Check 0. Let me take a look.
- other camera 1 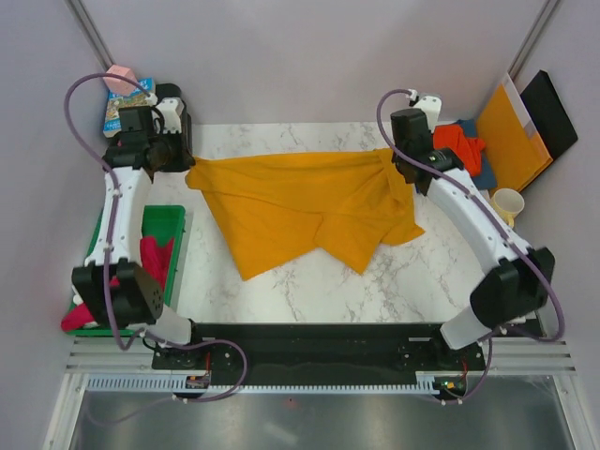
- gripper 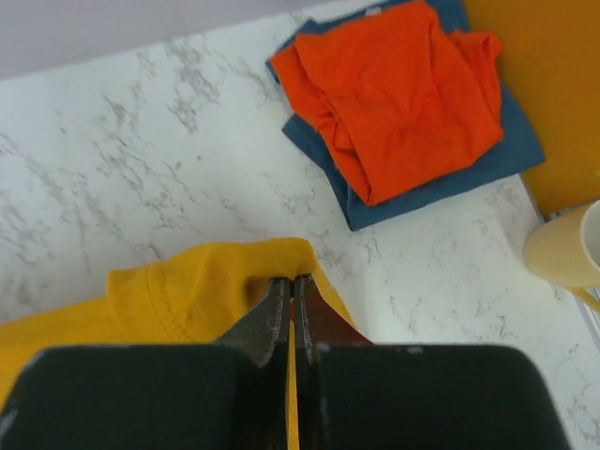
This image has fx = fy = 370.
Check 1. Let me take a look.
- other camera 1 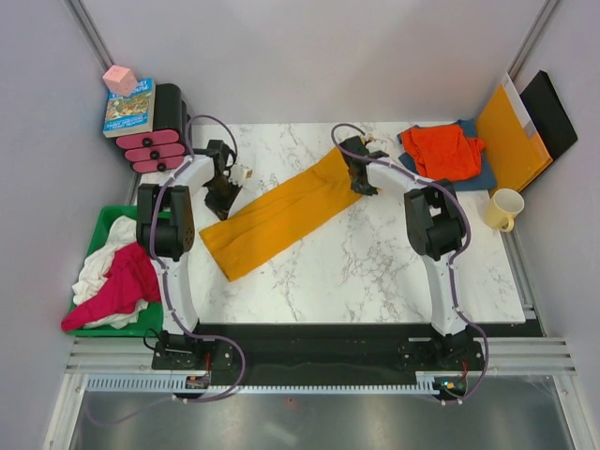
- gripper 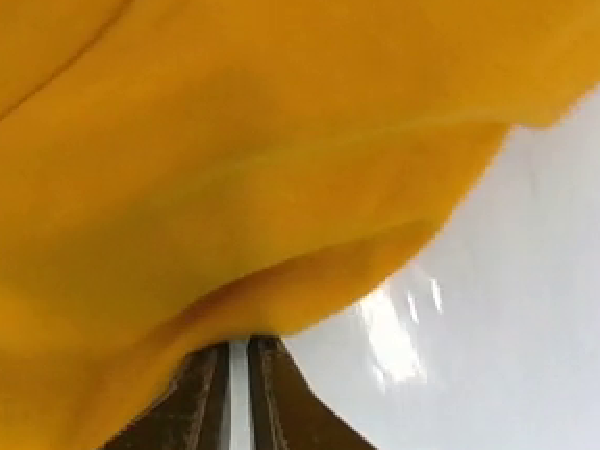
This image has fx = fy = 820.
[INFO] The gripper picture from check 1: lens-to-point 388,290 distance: 155 mm
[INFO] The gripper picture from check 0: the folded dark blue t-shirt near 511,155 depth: 414 mm
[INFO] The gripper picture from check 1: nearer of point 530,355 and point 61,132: point 61,132
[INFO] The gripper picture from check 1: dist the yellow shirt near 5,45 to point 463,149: 82 mm
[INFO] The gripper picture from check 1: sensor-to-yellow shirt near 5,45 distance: 136 mm
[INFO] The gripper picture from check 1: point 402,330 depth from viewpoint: 158 mm
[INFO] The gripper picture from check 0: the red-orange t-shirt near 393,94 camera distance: 402 mm
